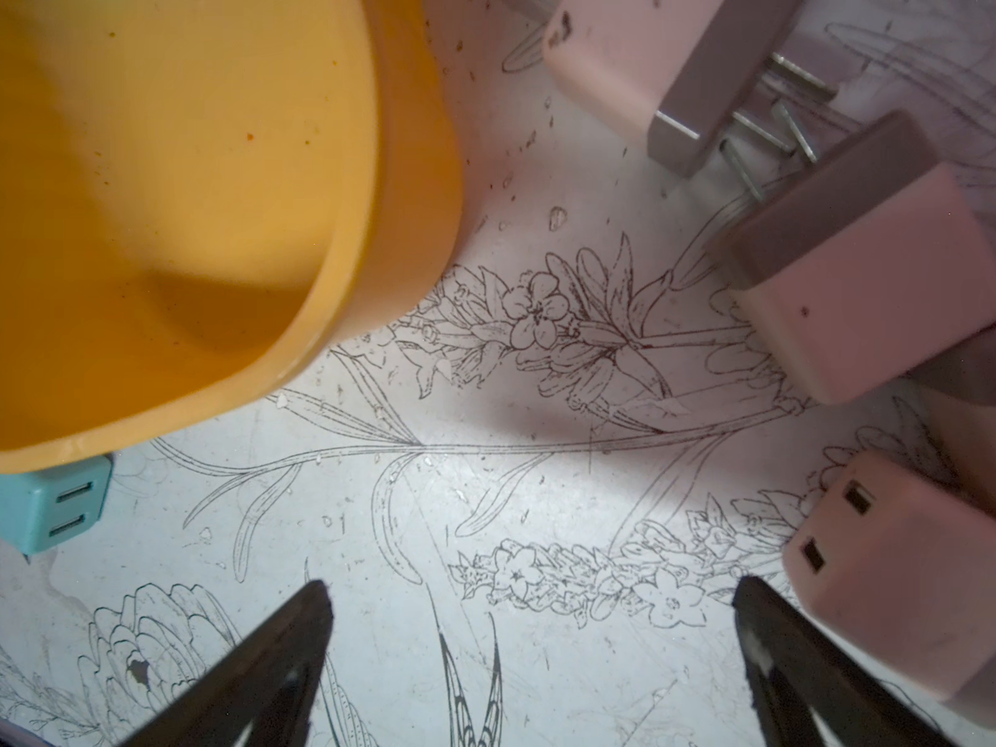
Question: Which side edge of the image is the plug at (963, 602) not close to, left or right?
A: right B: left
Answer: B

Question: Which way should the camera pan to bring the plug to the centre of the view, left or right?
A: right B: left
Answer: A

